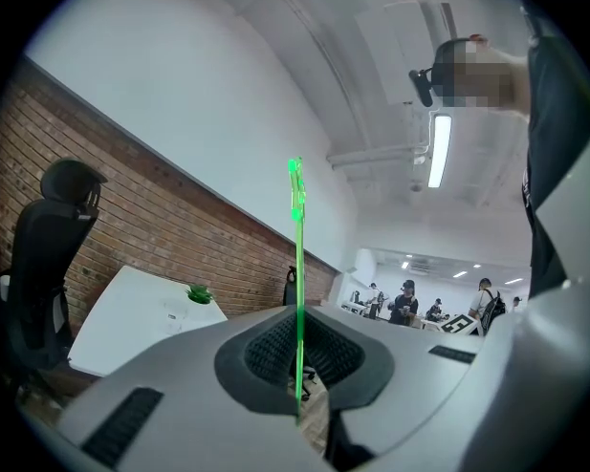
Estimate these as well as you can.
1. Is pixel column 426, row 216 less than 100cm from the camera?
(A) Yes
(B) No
(B) No
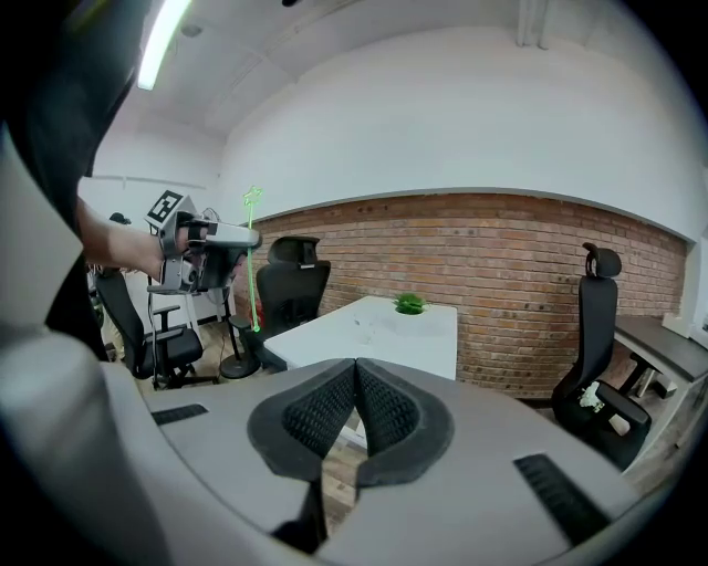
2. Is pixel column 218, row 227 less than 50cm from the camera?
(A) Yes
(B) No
(A) Yes
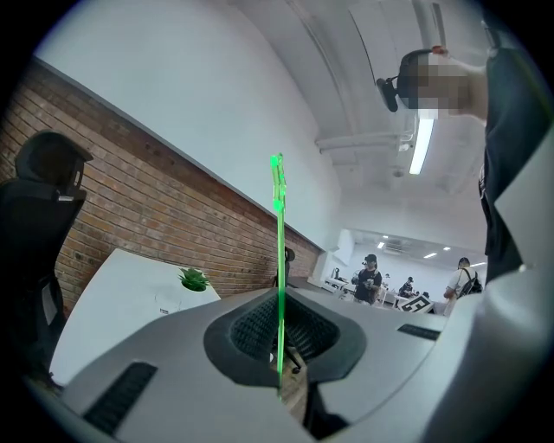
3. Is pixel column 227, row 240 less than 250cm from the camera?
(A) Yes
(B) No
(A) Yes
